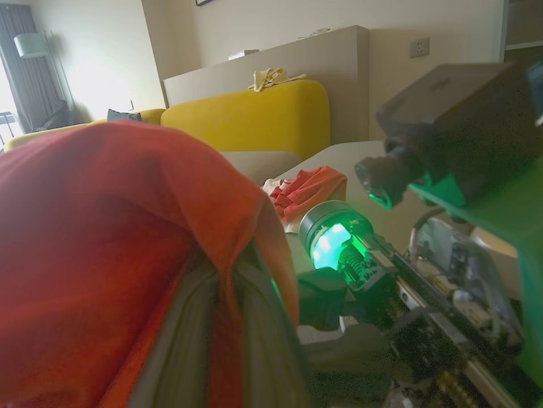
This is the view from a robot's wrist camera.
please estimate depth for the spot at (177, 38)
204 centimetres

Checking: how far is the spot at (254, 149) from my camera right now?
141 centimetres

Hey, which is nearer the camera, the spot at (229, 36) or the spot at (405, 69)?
the spot at (405, 69)

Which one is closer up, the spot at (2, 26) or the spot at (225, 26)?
the spot at (225, 26)

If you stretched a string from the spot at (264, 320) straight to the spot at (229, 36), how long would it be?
219 centimetres

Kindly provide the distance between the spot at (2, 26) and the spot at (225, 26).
235 centimetres

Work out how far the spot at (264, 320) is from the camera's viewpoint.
7 centimetres

